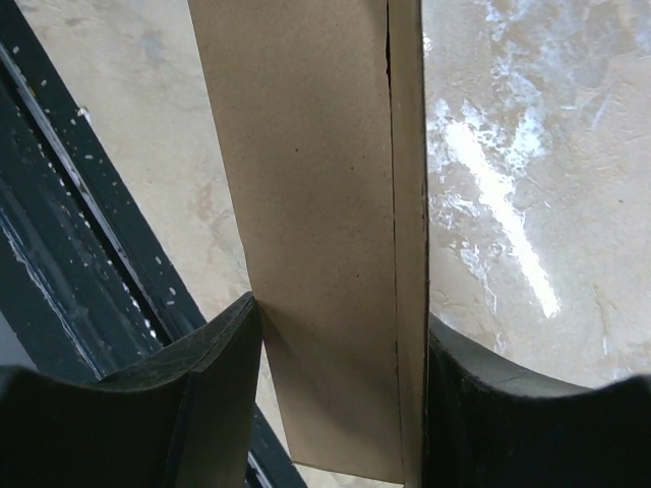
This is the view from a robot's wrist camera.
> For the box at 326,204 and point 633,391, which is farther from the camera?
Options: point 633,391 | the box at 326,204
the box at 326,204
> For point 221,79 and point 611,19, which is farther from the camera?
Options: point 221,79 | point 611,19
point 611,19
> For point 515,360 and point 329,119, which is farther from the camera?
Options: point 329,119 | point 515,360
point 515,360
